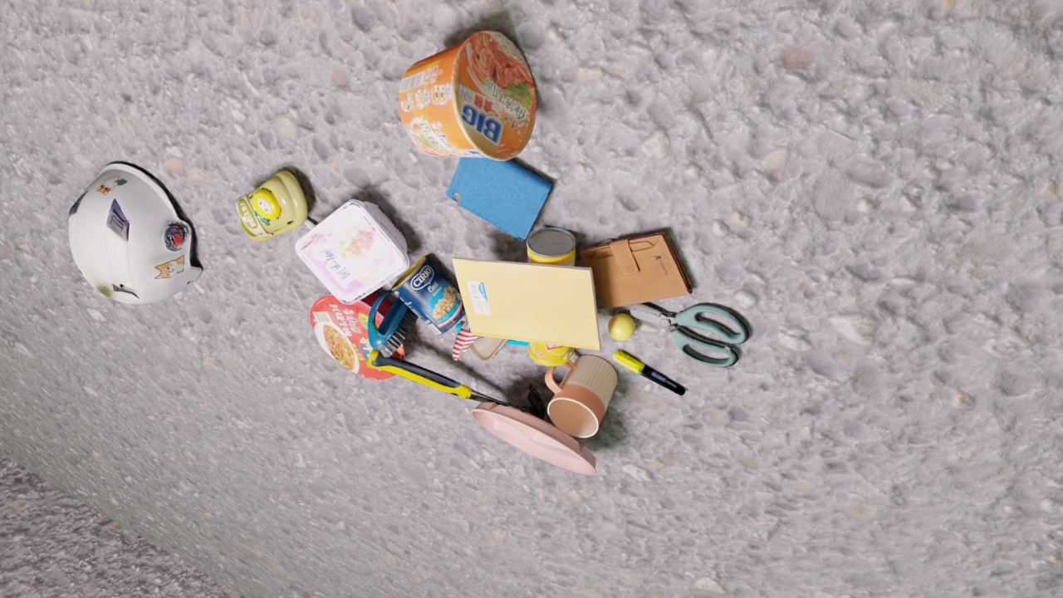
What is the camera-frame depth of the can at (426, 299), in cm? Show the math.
Edges: (406, 270), (460, 321)
True span across the line of sight ≈ 11.8 cm
Span in pixels = √((460 − 406)² + (321 − 270)²) = 74 px
Focal length ≈ 760 px
Depth = focal length × true span ÷ span in pixels = 760 × 11.8 ÷ 74 = 121.2 cm
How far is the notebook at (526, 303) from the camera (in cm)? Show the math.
Edges: (460, 296), (596, 306)
True span across the line of sight ≈ 19.4 cm
Span in pixels = √((596 − 460)² + (306 − 296)²) = 136 px
Depth = focal length × true span ÷ span in pixels = 760 × 19.4 ÷ 136 = 108.4 cm
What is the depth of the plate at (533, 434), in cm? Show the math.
Edges: (478, 405), (596, 470)
True span across the line of sight ≈ 22.3 cm
Span in pixels = √((596 − 478)² + (470 − 405)²) = 135 px
Depth = focal length × true span ÷ span in pixels = 760 × 22.3 ÷ 135 = 125.5 cm
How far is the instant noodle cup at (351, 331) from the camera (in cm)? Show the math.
Edges: (375, 292), (375, 379)
True span across the line of sight ≈ 15.5 cm
Span in pixels = 379 − 292 = 87 px
Depth = focal length × true span ÷ span in pixels = 760 × 15.5 ÷ 87 = 135.4 cm
